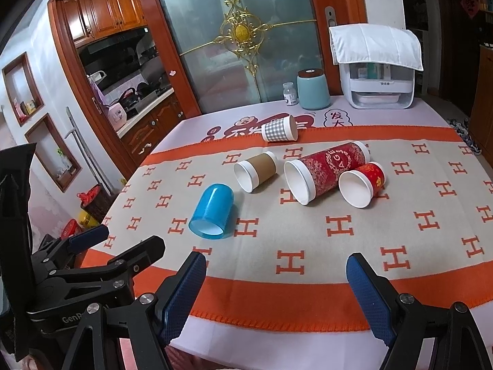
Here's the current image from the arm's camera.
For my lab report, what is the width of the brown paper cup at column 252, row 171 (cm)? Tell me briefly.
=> 5.9 centimeters wide.
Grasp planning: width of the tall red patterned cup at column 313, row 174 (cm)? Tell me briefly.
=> Around 7.2 centimeters across.
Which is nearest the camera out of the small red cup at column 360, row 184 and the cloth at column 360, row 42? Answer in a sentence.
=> The small red cup sits closer.
